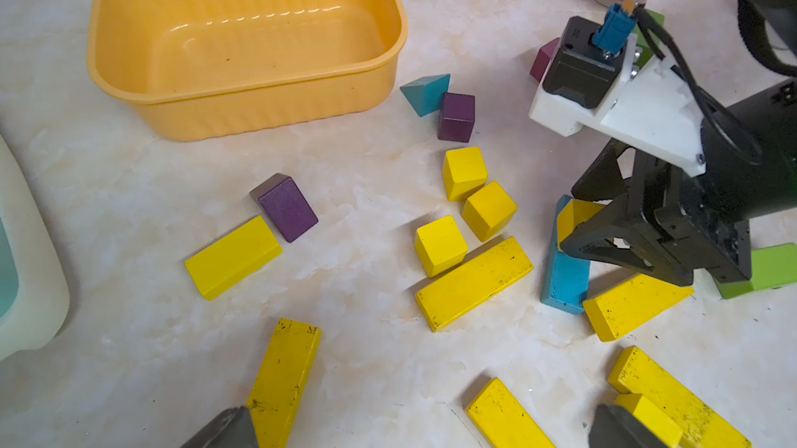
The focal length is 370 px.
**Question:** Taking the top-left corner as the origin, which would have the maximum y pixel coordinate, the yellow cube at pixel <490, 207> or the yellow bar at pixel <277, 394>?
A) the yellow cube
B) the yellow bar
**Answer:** B) the yellow bar

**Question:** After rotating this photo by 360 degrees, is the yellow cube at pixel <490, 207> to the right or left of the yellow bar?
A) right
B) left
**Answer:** A) right

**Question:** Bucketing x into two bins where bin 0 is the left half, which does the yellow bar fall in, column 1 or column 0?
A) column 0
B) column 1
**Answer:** A) column 0

